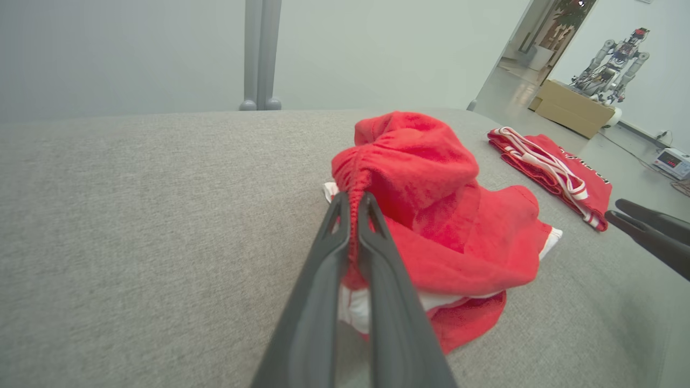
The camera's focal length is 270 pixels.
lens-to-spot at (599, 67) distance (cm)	257.5
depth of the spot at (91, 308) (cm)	13.0
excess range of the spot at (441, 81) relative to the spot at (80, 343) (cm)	86.9
